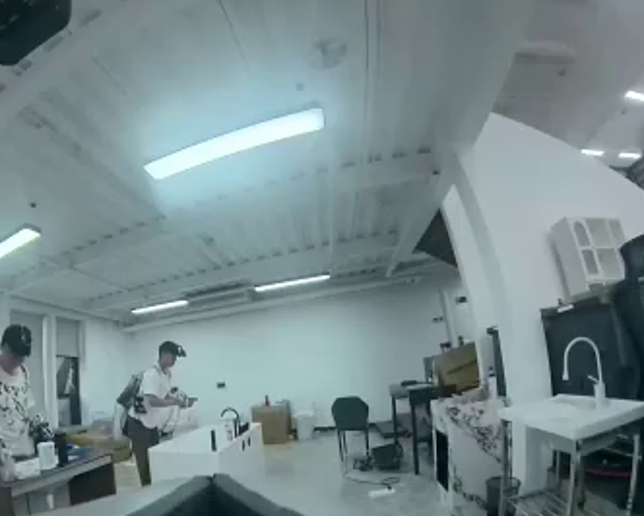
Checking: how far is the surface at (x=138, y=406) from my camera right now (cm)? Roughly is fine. Roughly 203 cm from the viewpoint.
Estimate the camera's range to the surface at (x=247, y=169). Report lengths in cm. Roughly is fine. About 256 cm from the camera.
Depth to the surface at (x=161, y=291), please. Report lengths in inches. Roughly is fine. About 164 in from the camera.
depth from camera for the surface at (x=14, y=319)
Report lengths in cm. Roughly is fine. About 271 cm from the camera.
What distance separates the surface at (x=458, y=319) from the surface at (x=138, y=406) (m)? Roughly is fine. About 5.36 m, straight-line.
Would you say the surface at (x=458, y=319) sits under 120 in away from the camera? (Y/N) N
